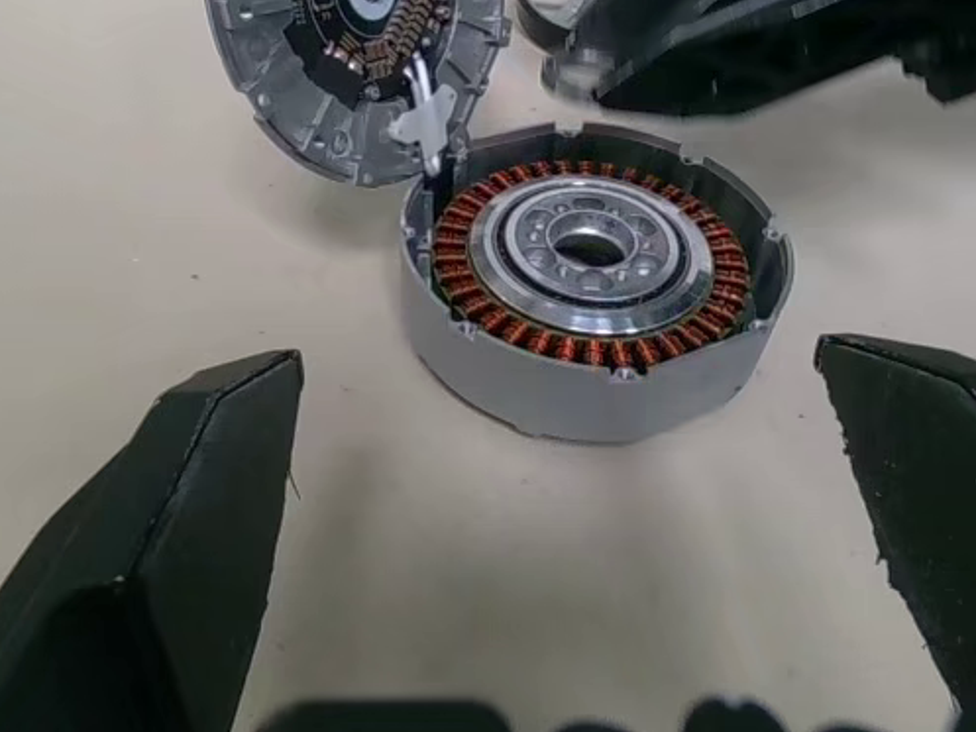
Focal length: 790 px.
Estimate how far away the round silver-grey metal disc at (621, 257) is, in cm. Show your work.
Physical span ≈ 5.4 cm
Edges: (470, 257), (711, 257)
Span in pixels = 711 - 470 = 241 px
Depth = focal length · physical span / span in pixels = 790 · 5.4 / 241 = 17.7 cm
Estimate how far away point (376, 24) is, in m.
0.17
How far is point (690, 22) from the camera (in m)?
0.14
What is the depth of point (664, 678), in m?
0.13
